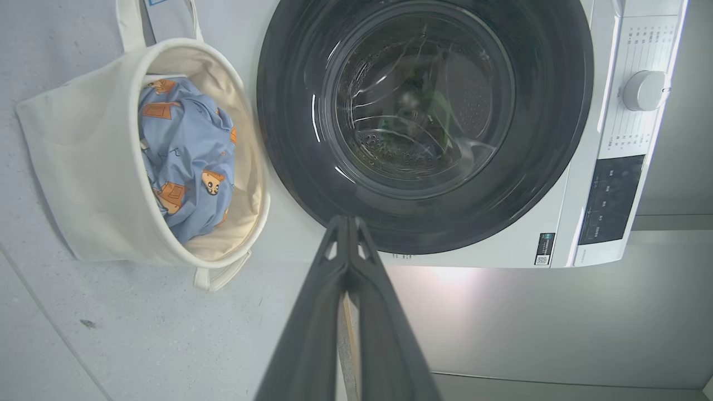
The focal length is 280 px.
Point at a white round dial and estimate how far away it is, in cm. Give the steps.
Location: (643, 90)
Endpoints: (642, 111), (644, 70)
Size in the image = sqrt((644 - 642)^2 + (111 - 70)^2) = 41 px
Physical size ≈ 5.7 cm
Distance = focal length * physical size / size in the image = 280 * 5.7 / 41 = 38.9 cm
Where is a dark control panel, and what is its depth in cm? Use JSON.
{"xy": [610, 197], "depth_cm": 45.1}
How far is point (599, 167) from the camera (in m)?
0.43
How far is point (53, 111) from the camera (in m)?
0.29
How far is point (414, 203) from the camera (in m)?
0.48
